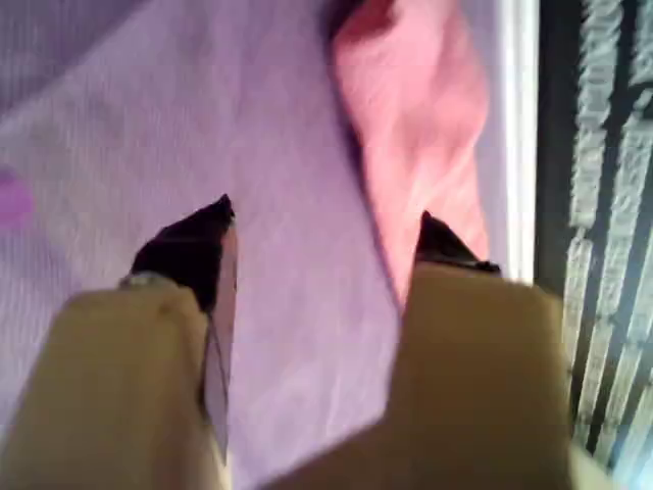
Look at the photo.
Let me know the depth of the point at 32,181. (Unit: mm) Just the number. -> 108
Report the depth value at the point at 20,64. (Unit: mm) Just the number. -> 102
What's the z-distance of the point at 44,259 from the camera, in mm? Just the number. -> 113
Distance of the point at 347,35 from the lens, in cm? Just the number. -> 21.1
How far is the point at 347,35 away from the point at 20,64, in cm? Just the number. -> 14.0
